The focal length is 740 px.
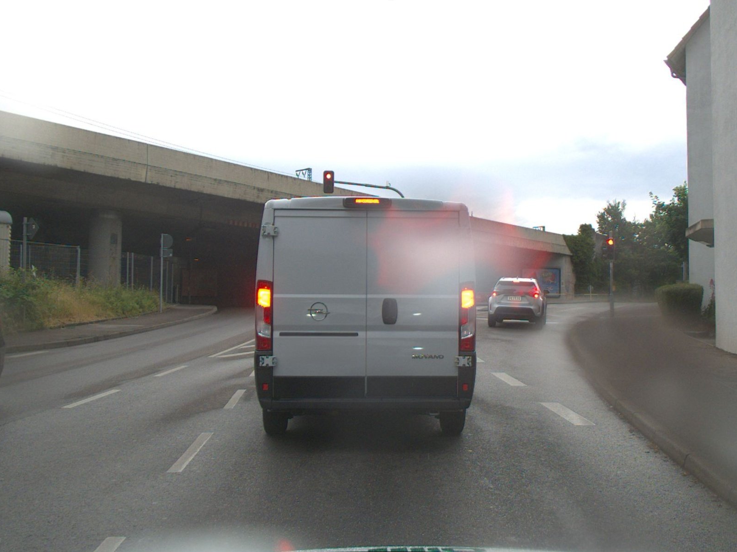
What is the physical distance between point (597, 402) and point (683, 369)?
9.11 ft

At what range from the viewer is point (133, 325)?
2345 centimetres

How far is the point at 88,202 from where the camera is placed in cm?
3550

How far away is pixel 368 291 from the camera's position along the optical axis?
21.9 ft

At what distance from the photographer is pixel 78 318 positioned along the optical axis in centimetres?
2307

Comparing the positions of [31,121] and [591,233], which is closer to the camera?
[31,121]

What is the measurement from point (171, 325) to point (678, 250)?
23.2 meters

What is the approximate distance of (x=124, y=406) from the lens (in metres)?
9.17

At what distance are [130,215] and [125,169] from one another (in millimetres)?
6161

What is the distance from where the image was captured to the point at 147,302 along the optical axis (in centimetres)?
2964

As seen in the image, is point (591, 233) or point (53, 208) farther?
point (591, 233)

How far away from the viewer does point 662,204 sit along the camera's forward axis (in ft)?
109

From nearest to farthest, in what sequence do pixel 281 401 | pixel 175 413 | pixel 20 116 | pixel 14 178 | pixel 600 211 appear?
pixel 281 401 → pixel 175 413 → pixel 20 116 → pixel 14 178 → pixel 600 211

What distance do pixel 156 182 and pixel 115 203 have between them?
2.73 m

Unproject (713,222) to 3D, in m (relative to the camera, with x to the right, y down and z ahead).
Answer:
(7.66, -1.13, 16.31)

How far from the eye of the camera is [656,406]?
838 cm

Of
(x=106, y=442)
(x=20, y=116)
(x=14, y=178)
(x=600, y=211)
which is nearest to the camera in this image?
(x=106, y=442)

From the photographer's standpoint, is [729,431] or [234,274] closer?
[729,431]

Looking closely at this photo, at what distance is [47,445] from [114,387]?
374 centimetres

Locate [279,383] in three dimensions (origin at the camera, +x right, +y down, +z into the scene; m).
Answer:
(-0.79, 0.91, 6.63)

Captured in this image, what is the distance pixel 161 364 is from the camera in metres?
13.6

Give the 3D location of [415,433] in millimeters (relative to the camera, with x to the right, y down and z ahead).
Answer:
(455, 1450, 7201)

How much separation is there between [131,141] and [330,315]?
30238mm
